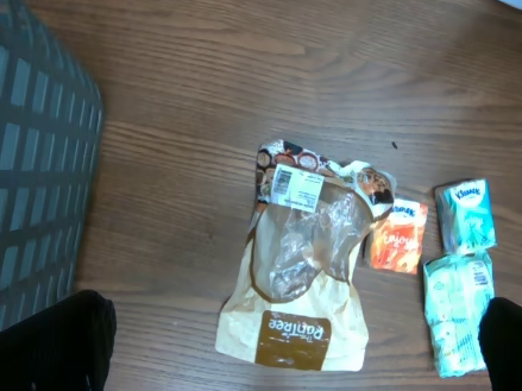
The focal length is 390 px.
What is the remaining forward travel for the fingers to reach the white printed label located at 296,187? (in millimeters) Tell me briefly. About 264 mm, forward only.
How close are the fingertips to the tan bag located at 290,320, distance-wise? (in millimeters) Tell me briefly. 298 mm away.
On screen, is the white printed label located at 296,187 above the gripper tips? Yes.
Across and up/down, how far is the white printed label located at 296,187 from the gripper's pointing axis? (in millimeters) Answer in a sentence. It's 2 mm right and 102 mm down.
